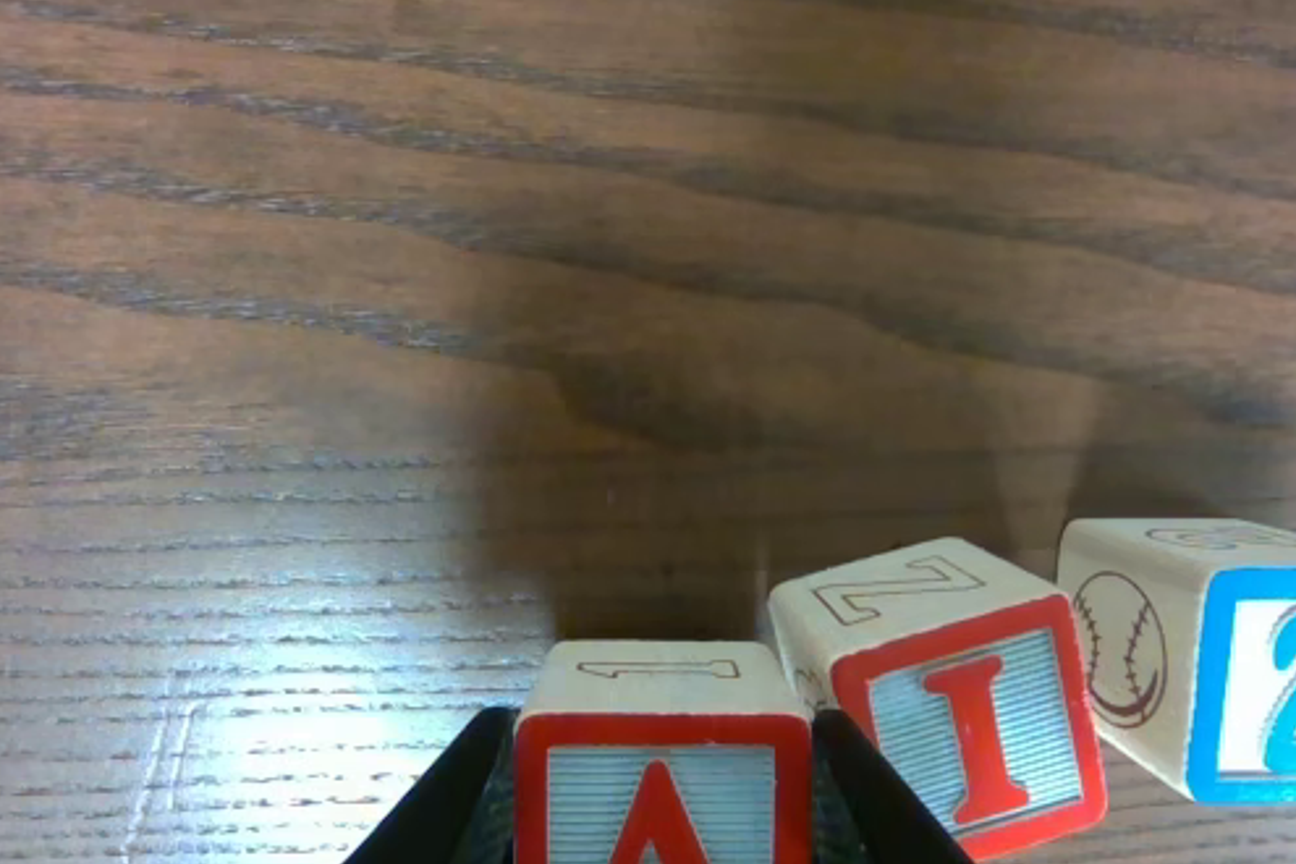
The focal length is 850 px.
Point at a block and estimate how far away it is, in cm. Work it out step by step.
Location: (663, 731)
Opposite edges: (517, 784), (810, 784)
Span in pixels = 810 − 517 = 293 px
Actual span ≈ 2.9 cm
Depth = focal length × actual span ÷ span in pixels = 850 × 2.9 ÷ 293 = 8.4 cm
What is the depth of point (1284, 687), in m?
0.100
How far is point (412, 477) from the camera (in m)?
0.117
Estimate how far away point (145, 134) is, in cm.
10.9
